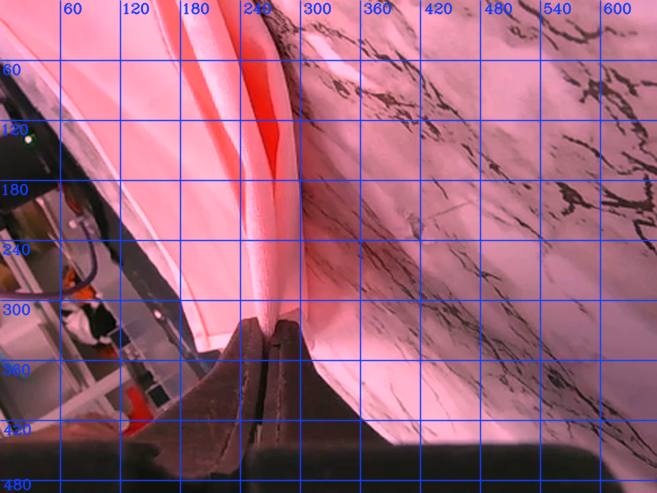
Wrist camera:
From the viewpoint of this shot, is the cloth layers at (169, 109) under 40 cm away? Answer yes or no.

yes

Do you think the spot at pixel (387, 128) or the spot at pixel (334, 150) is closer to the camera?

the spot at pixel (387, 128)

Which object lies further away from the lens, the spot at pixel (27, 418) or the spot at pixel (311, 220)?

the spot at pixel (27, 418)

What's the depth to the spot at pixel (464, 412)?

16.2 cm

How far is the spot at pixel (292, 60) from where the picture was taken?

13.8 cm

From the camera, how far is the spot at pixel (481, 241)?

11.8 cm

